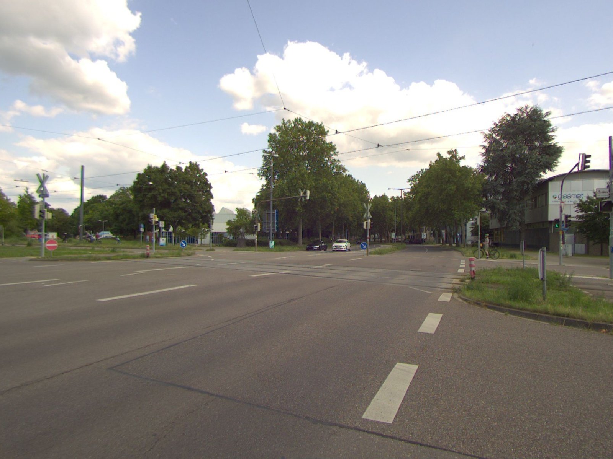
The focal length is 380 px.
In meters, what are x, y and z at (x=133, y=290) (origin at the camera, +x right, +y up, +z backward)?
(-4.22, -1.44, -9.30)

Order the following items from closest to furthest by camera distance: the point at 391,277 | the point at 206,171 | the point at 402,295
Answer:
the point at 402,295
the point at 391,277
the point at 206,171

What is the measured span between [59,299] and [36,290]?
157cm

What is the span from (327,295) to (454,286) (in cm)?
380

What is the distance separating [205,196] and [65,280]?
160 ft

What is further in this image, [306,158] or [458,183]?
[306,158]

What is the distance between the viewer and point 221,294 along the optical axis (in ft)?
28.9

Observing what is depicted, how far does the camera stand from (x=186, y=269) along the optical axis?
14.6 meters

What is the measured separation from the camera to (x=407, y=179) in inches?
2942

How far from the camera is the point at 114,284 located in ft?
34.1

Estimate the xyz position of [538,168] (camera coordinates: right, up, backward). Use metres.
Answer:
(27.92, 7.12, -44.91)

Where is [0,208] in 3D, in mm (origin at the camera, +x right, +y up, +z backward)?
(-36368, 2357, -45628)

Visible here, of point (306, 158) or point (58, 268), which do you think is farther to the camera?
point (306, 158)

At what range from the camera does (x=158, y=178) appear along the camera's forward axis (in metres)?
54.9

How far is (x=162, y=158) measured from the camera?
188 feet

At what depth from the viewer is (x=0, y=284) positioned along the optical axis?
32.7 feet

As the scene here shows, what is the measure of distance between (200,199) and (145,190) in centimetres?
788

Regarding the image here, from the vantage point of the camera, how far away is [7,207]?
45.9m

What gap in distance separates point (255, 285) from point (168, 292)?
2210mm

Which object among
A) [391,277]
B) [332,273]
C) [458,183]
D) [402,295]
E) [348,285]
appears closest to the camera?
[402,295]

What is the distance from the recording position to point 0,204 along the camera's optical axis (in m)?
45.1

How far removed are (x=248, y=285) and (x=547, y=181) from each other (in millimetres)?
48233

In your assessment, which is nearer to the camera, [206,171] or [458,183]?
[458,183]
